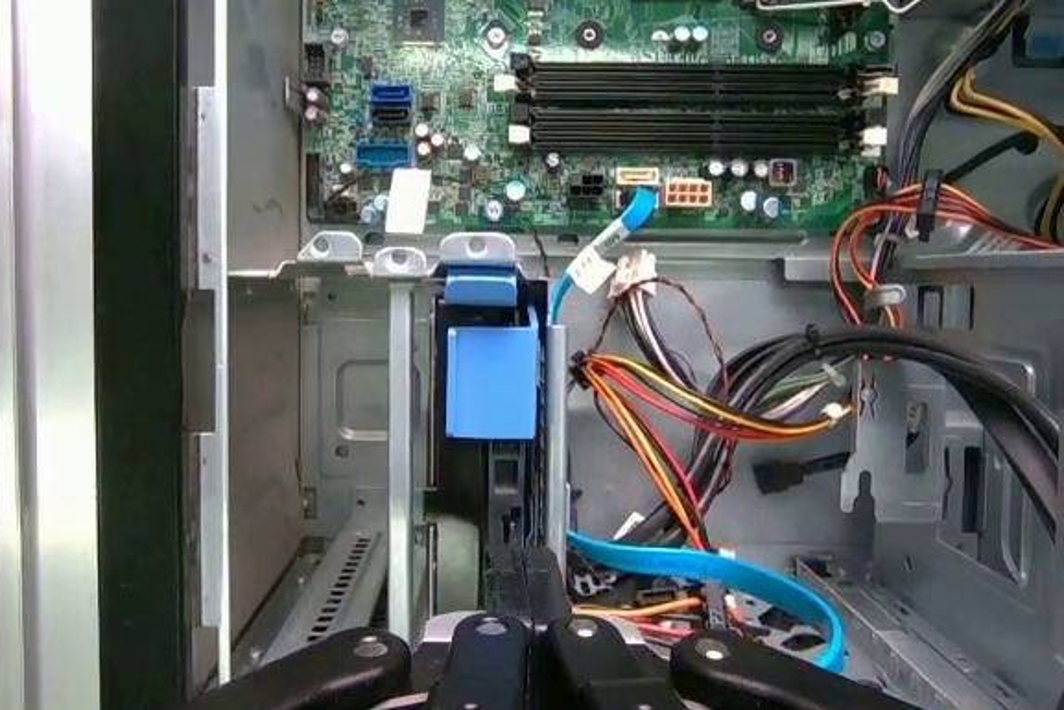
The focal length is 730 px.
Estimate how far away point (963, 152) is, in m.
0.317
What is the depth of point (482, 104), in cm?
31.2
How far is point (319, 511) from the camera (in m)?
0.333
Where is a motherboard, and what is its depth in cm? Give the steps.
Pixel: (541, 32)
Edge pixels: (305, 39), (887, 39)
Size in pixels = 887 - 305 = 582 px
Actual size ~ 24.7 cm
Distance = focal length * actual size / size in pixels = 730 * 24.7 / 582 = 31.0 cm
